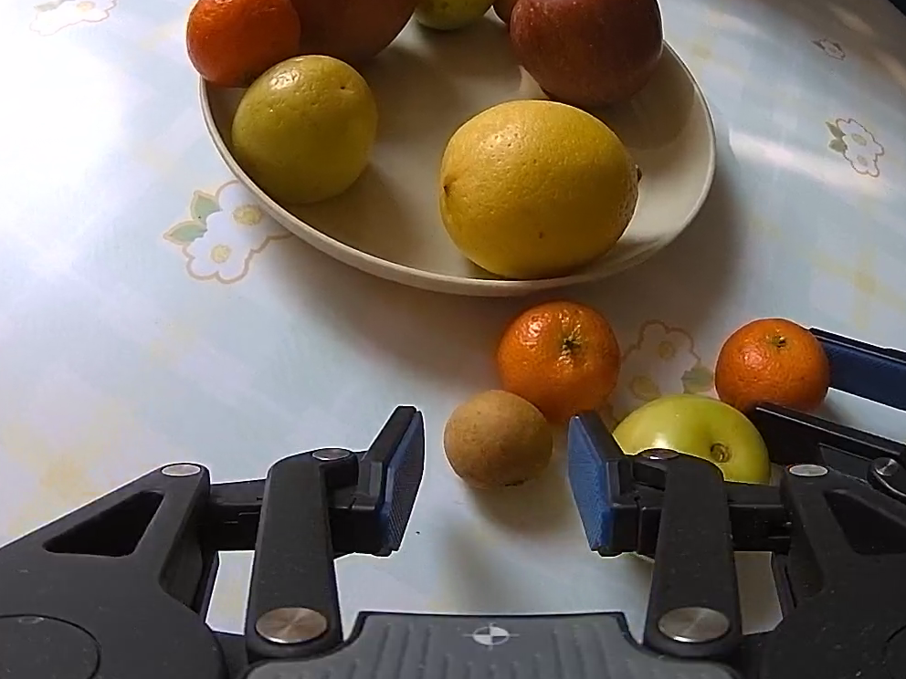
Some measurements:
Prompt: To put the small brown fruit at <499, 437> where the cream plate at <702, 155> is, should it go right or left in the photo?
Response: Right.

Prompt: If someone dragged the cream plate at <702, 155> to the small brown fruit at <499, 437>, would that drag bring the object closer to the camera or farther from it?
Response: Closer.

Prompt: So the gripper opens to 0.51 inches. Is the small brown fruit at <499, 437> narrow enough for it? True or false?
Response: False.

